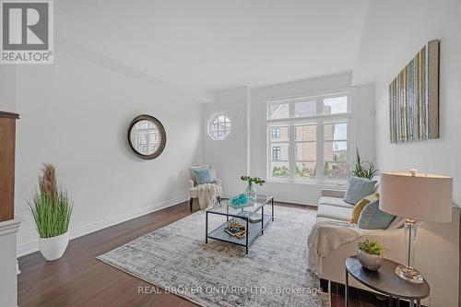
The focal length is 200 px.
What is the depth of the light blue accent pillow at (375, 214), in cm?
169.8
